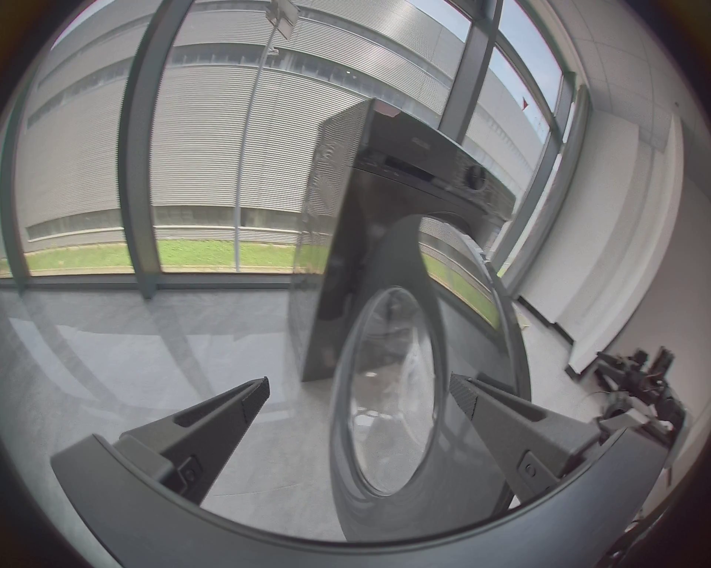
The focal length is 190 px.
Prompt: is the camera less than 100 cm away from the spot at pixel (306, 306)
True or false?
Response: True.

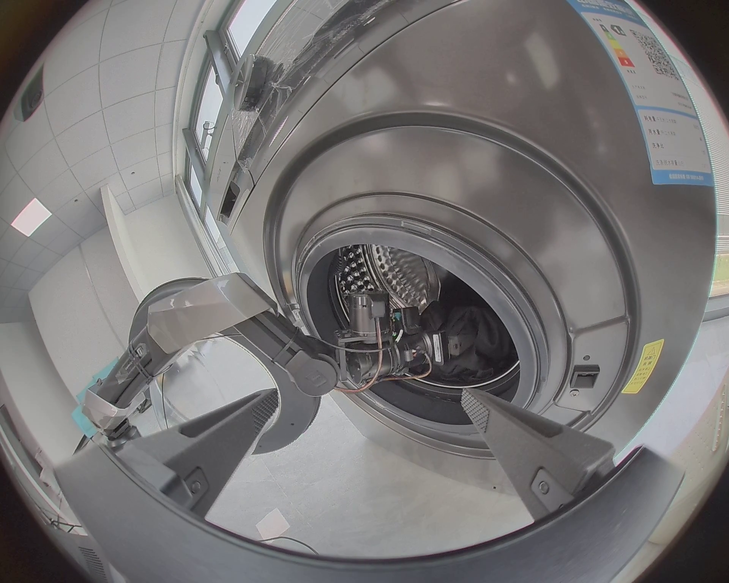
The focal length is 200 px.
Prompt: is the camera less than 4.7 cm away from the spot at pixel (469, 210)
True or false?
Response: False.

